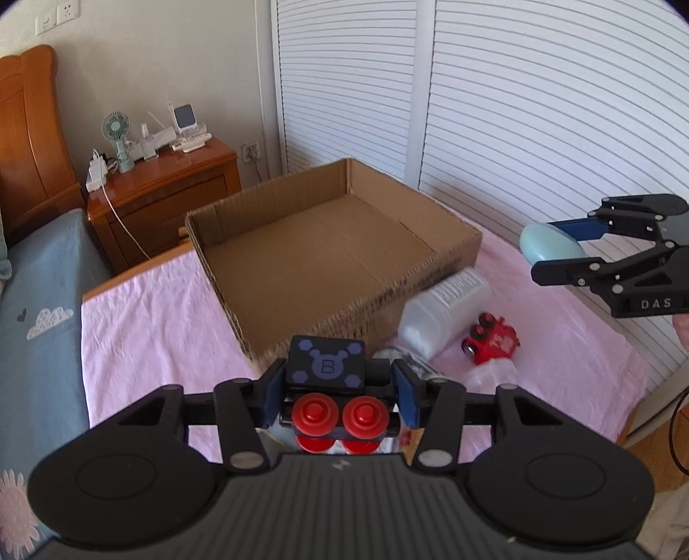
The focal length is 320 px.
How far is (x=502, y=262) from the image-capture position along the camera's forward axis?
38.9cm

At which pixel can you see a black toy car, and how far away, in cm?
(327, 366), 13.0 cm

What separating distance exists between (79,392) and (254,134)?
1230 mm

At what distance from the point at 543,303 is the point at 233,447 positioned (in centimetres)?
38.8

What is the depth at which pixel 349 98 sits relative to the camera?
0.849m

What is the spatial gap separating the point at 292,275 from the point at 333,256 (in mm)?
56

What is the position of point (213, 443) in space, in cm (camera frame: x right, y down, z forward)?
(-10.8, 13.1, 23.6)

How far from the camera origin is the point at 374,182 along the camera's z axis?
42.4cm

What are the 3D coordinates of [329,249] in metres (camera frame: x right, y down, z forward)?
(-0.013, -0.049, 0.391)

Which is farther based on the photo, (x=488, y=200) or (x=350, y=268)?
(x=488, y=200)

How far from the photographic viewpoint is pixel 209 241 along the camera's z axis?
39.6cm

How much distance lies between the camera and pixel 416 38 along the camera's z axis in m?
0.527

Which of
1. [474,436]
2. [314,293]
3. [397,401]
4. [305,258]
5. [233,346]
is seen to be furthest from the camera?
[305,258]

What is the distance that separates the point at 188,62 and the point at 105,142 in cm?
42.8

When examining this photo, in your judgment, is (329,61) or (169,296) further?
(329,61)

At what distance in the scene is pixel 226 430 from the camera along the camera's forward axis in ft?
0.227

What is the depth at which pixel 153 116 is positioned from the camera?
92.0 centimetres

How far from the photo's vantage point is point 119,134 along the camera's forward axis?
2.464 ft
